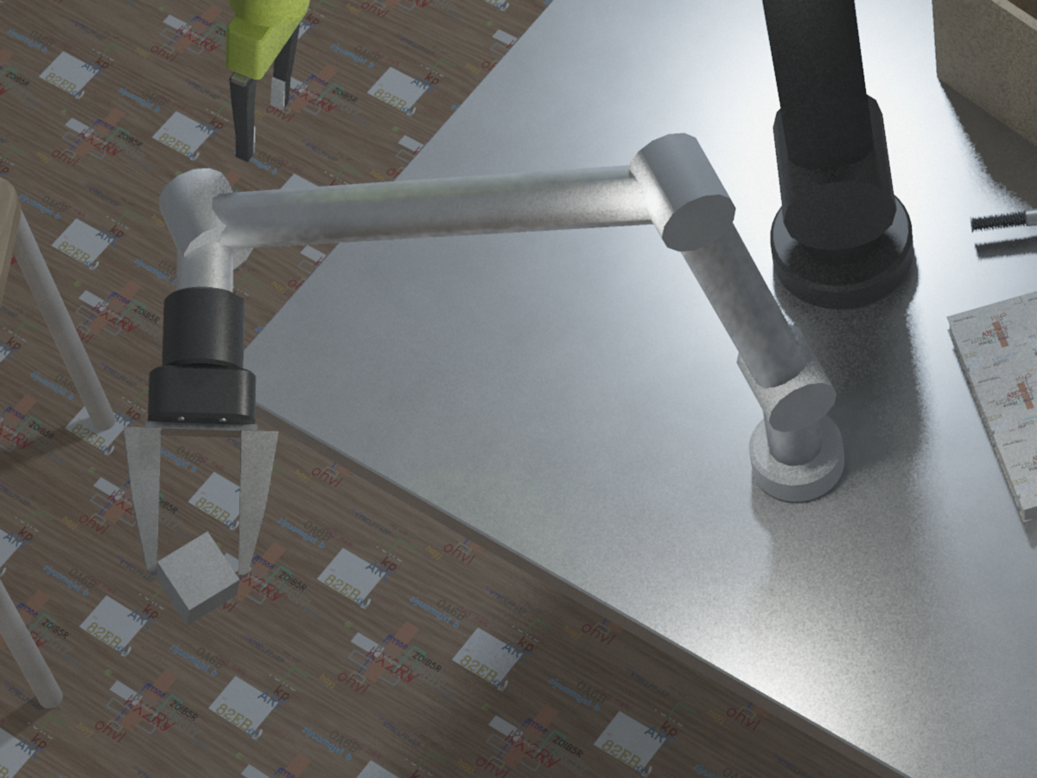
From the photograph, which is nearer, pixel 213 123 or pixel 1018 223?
pixel 1018 223

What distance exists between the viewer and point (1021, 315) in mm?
2882

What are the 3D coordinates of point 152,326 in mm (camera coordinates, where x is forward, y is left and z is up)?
(4006, 453, 78)

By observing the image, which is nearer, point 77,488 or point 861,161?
point 861,161

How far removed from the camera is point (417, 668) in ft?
12.068

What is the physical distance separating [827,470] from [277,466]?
3.904 ft

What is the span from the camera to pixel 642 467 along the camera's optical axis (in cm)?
287.8

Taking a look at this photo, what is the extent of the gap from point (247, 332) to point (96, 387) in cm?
21.8

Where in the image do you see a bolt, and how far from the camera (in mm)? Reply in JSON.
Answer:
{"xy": [1004, 220], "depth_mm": 2941}

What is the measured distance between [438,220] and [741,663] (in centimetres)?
47.7

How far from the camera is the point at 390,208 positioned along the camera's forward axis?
2608 mm

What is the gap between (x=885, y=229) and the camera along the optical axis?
9.377 feet

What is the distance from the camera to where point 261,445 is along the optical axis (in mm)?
2669

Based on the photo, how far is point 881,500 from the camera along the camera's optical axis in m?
2.822

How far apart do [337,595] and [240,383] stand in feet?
3.634

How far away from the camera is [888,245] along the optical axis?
9.613ft

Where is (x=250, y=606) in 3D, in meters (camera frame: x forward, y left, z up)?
(3.757, 0.312, -0.252)

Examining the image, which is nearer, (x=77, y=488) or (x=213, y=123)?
(x=77, y=488)
